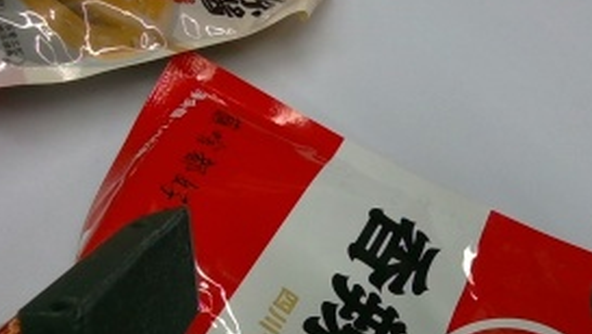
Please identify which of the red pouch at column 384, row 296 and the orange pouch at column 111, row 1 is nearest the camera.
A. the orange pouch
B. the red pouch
B.
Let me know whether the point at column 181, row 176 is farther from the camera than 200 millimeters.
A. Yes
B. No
B.
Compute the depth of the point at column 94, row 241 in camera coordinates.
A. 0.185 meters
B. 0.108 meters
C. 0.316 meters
B.
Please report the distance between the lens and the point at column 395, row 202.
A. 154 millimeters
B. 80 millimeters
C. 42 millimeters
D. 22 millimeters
A.
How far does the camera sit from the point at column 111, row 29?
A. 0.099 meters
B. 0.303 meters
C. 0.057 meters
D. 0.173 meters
D.
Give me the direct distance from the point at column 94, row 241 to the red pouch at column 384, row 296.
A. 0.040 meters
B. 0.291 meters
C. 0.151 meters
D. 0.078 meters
D.
